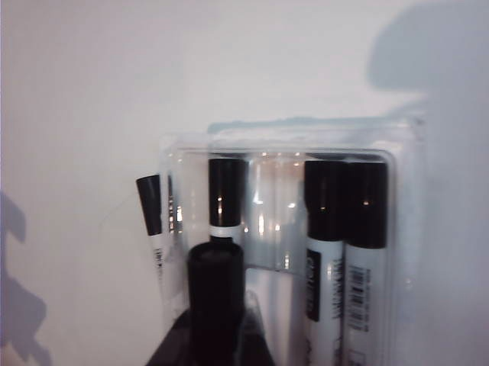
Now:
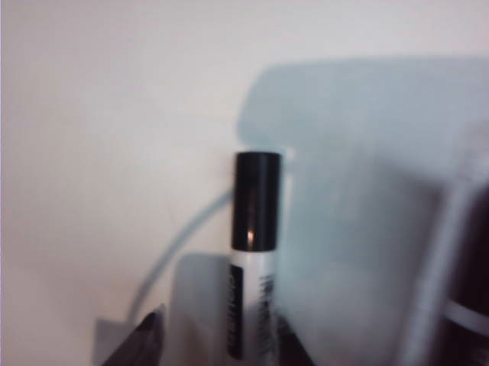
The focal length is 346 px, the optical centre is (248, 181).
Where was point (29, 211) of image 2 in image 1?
[70, 246]
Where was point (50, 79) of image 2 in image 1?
[61, 167]
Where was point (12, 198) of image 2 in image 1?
[61, 241]
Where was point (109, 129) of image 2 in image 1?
[93, 185]
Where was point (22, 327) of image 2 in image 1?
[83, 316]
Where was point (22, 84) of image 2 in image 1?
[50, 174]
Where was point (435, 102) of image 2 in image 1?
[229, 116]
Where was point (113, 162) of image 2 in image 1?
[99, 204]
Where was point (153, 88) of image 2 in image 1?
[105, 155]
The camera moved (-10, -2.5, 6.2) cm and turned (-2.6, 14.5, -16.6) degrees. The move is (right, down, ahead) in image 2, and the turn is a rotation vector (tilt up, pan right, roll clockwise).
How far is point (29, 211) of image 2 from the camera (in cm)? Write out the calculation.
Match in image 1: (70, 246)
Lens distortion: small
With the camera's turn undone = (70, 246) rotated by (2.6, -14.5, 16.6) degrees = (-70, 163)
Shift in x = -70 − 29 = -99 px
Pixels from centre = -70 − 248 = -318 px
Depth = (focal length × move right − pixels from centre × move ahead) / shift = (346 × (-10) − (-318) × 6.2) / (-99) = (-3460 − (-1971.6)) / (-99) = -1488.4 / (-99) = 15.0 cm
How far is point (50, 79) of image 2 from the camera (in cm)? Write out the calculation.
Match in image 1: (61, 167)
Lens distortion: small
With the camera's turn undone = (61, 167) rotated by (2.6, -14.5, 16.6) degrees = (-56, 69)
Shift in x = -56 − 50 = -106 px
Pixels from centre = -56 − 248 = -304 px
Depth = (focal length × move right − pixels from centre × move ahead) / shift = (346 × (-10) − (-304) × 6.2) / (-106) = (-3460 − (-1884.8)) / (-106) = -1575.2 / (-106) = 14.9 cm
